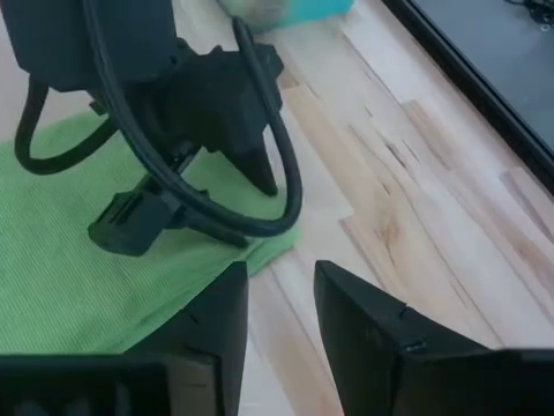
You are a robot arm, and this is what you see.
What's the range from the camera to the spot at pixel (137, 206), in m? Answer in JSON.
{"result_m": 0.206}
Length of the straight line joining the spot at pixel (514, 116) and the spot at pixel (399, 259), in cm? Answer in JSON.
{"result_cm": 25.0}
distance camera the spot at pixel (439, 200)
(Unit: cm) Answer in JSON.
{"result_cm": 37.6}
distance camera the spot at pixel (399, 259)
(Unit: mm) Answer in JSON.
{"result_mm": 332}
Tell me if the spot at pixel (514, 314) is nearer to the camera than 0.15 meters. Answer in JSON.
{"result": false}
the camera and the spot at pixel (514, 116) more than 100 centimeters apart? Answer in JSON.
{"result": false}
